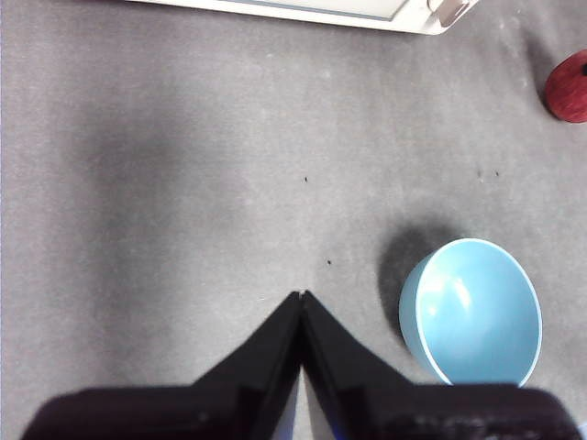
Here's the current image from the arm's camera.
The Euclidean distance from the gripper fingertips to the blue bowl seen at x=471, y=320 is 29.5 cm.
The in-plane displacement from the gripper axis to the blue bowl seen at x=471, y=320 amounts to 15.1 cm right and 14.2 cm down.
